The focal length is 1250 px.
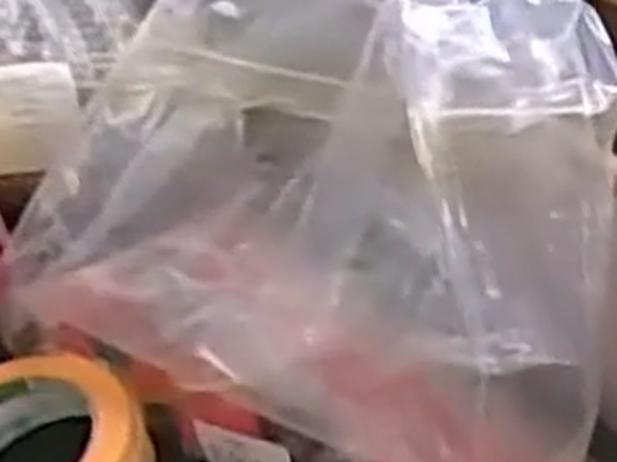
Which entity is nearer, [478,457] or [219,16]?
[478,457]

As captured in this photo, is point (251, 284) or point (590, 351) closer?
point (590, 351)

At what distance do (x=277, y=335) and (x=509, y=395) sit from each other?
9.1 cm

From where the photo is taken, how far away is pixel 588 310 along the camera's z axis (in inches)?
16.46

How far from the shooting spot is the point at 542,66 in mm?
408

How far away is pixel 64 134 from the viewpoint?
585 millimetres

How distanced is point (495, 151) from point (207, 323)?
15.3cm

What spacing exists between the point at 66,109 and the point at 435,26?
0.235 meters

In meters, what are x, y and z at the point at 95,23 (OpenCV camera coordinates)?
(-0.099, -0.097, 0.609)

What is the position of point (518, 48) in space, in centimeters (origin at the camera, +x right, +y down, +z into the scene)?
(6.9, -6.0, 40.7)

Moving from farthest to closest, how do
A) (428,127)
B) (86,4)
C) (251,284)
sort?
(86,4)
(251,284)
(428,127)

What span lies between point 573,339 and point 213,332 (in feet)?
0.471

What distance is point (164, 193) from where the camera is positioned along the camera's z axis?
539 millimetres

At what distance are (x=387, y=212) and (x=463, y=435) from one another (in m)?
0.090

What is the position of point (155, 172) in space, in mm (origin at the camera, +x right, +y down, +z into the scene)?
(-63, -24, 535)

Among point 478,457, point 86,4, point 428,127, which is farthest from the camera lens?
point 86,4

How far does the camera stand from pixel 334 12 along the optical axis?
52.0cm

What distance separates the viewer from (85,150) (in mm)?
586

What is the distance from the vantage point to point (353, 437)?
1.547ft

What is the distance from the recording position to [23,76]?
1.937 feet

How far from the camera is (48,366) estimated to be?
54.3cm

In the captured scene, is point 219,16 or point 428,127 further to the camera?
point 219,16

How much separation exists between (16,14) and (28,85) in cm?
3.4
